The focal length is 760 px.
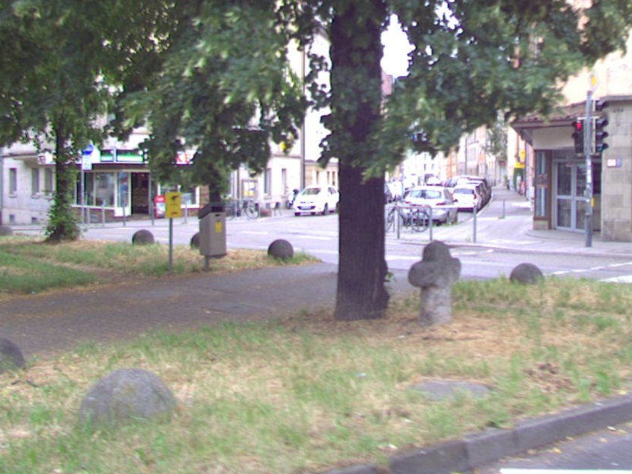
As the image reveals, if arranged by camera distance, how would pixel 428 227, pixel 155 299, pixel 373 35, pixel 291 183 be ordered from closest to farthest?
pixel 373 35 → pixel 155 299 → pixel 428 227 → pixel 291 183

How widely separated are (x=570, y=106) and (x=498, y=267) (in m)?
8.61

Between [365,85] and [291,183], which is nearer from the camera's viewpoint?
[365,85]

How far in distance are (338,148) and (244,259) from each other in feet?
22.2

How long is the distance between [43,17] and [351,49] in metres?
3.03

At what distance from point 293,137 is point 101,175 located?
3436cm

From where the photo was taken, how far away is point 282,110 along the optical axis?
6420mm

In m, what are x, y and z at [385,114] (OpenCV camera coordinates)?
(0.56, -0.96, 6.05)

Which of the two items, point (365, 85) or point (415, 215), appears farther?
point (415, 215)

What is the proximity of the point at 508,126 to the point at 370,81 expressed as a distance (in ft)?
4.07

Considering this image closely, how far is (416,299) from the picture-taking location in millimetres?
9458

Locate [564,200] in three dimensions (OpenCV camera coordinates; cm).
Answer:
(743, -104, 2200)

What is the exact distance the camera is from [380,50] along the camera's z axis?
24.4 feet

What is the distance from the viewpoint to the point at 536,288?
31.9 ft

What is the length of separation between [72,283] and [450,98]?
25.8 feet

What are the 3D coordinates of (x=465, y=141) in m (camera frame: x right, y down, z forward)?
(1.21, -0.75, 6.02)

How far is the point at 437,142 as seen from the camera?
6.02 metres

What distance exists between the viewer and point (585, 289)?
30.5 ft

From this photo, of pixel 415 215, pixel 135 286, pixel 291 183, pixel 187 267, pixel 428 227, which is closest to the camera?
pixel 135 286

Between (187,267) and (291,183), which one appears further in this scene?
(291,183)

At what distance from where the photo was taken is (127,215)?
38.7 metres

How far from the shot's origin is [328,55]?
249 inches

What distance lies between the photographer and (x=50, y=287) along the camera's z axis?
37.8ft
